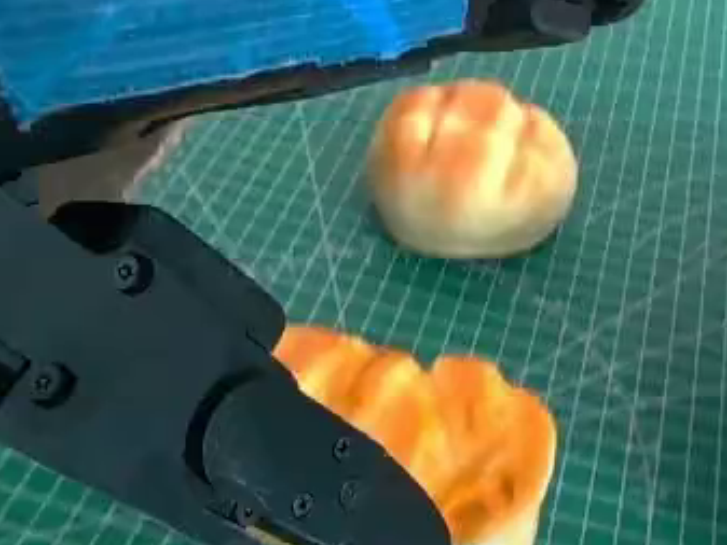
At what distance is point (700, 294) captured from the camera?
309 millimetres

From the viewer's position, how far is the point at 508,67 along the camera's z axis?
0.40m

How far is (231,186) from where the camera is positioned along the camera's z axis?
34.9 cm

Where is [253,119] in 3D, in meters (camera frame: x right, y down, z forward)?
(-0.047, -0.067, 0.375)

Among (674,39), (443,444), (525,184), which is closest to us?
(443,444)

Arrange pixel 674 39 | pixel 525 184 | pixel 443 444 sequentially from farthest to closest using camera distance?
pixel 674 39, pixel 525 184, pixel 443 444

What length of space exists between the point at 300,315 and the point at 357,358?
6.9cm

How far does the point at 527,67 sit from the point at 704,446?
0.20m

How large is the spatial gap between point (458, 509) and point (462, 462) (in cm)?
1.3

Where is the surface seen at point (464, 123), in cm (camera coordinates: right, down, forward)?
(3.7, -5.4, 30.5)

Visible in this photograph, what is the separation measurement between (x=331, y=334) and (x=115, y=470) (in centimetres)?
16.4

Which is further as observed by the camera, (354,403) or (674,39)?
(674,39)

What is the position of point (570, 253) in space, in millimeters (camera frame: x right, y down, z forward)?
(80, -7, 323)

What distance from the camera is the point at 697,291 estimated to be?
1.016 ft

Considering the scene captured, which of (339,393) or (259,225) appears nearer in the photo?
(339,393)

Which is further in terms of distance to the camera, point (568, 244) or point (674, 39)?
point (674, 39)

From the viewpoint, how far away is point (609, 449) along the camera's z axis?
270 millimetres

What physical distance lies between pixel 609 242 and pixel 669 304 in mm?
36

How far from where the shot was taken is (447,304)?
30.8cm

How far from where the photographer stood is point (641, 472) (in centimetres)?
26.5

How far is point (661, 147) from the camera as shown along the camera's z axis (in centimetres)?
36.0

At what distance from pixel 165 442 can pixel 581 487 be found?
0.20 m

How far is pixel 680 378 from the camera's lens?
28.6 cm
